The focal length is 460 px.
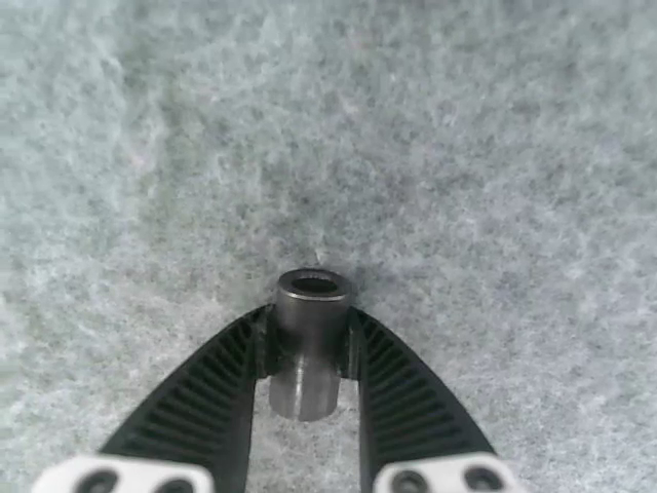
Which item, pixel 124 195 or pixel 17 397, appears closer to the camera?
pixel 124 195

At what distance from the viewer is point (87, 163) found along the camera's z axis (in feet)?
0.36

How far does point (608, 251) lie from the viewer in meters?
0.11

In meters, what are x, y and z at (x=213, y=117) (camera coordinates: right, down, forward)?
(-0.028, -0.029, 0.104)

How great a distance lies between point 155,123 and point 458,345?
0.306ft

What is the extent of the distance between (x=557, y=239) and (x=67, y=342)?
0.13 m

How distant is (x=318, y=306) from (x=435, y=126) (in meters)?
0.05

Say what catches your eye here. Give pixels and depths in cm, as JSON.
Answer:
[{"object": "dark sleeve", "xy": [309, 339], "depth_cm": 10.8}]

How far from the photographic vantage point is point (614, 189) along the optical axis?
10.9cm

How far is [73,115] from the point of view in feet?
0.35

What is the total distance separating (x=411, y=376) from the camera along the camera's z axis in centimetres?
9.7

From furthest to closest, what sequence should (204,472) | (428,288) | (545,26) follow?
(428,288), (545,26), (204,472)

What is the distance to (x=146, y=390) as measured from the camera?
130 mm

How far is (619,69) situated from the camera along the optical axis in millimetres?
100

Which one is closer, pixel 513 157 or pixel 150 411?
pixel 150 411

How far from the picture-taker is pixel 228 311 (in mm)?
121

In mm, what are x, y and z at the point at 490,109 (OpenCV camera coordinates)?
(34, -31, 103)

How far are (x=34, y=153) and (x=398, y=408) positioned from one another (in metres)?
0.10
